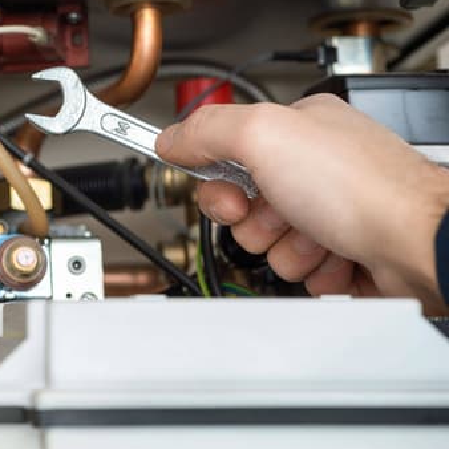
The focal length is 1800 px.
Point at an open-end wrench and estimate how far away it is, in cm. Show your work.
Location: (122, 129)
Edge pixels: (32, 76), (258, 190)
Size in pixels = √((258 − 32)² + (190 − 76)²) = 253 px
True size ≈ 13.0 cm
Distance = focal length × true size ÷ size in pixels = 1800 × 13.0 ÷ 253 = 92.5 cm
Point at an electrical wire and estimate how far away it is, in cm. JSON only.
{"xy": [75, 194], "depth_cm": 103.1}
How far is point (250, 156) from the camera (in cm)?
82.5
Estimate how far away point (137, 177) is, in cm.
113.5
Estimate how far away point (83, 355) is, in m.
0.749
